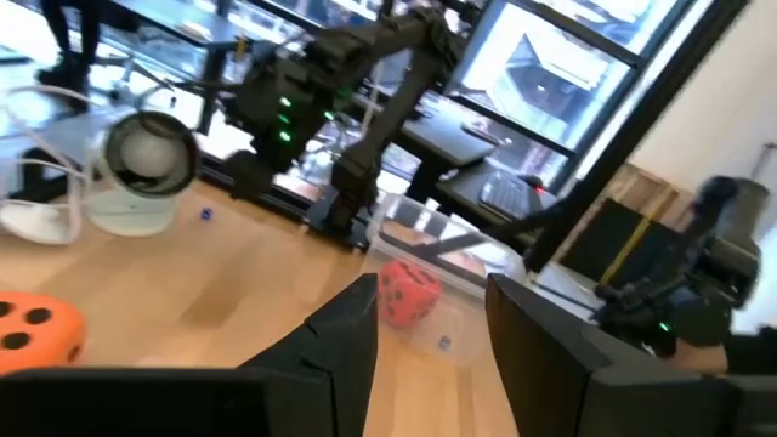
**Horizontal direction for moving the orange die to the container at <430, 283>? (left/right)**
right

**Based on this camera view, which vertical direction (up or down) moves the gripper away from the orange die?**
up

**To reach where the container at <430, 283> sits, must the orange die move closer to the camera or farther from the camera?**
farther

